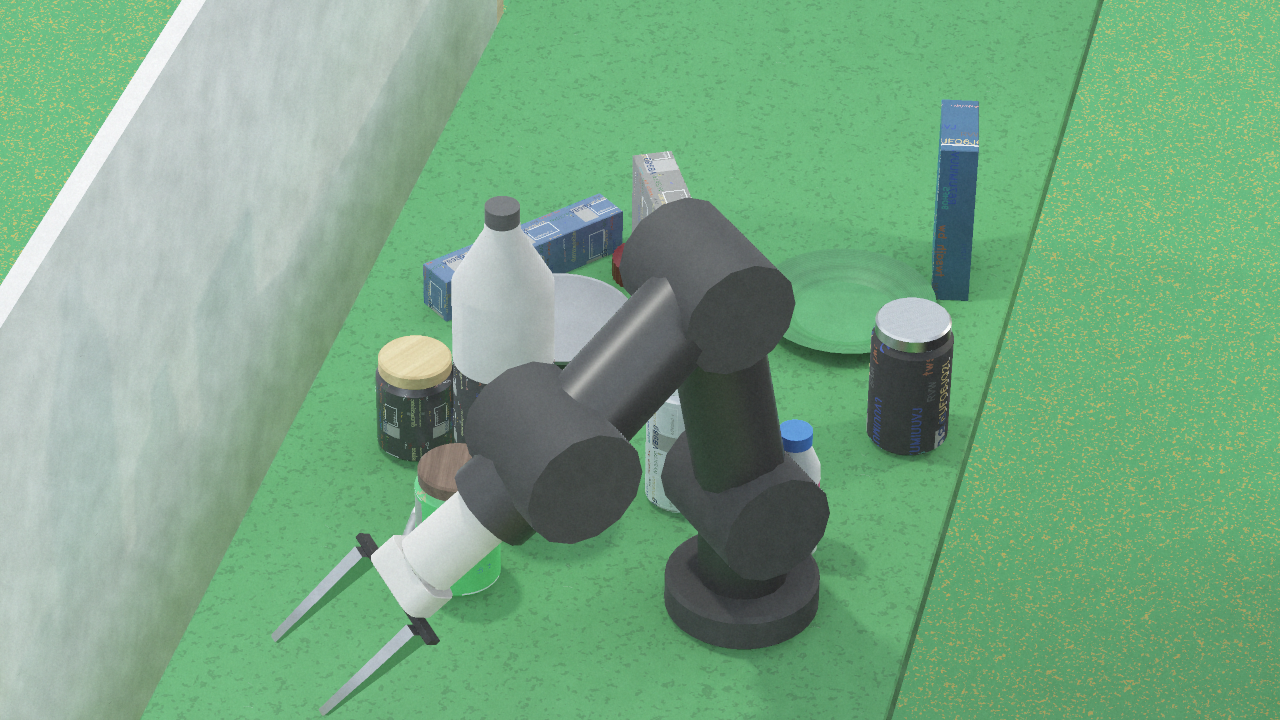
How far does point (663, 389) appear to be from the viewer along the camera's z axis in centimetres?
331.4

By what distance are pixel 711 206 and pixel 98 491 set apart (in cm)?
60.0

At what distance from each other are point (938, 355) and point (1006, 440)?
4.469 ft

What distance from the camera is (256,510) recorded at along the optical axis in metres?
3.694

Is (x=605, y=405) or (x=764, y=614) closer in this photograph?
(x=605, y=405)

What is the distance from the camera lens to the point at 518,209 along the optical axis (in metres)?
3.525

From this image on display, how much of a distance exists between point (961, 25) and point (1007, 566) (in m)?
0.774

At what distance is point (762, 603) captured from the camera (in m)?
3.544

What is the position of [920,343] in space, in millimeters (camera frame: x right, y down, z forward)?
(247, -15, 3691)

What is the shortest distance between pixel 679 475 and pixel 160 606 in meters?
0.565

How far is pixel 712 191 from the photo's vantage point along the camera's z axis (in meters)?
4.106

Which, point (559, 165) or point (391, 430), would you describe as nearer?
point (391, 430)

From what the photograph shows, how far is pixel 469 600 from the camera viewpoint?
359.7cm

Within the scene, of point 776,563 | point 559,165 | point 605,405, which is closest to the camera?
point 605,405

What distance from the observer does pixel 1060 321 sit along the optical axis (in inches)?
206.69

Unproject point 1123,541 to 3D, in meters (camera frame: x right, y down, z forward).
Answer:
(0.564, 0.212, 4.897)

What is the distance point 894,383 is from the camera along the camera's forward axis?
3718 mm
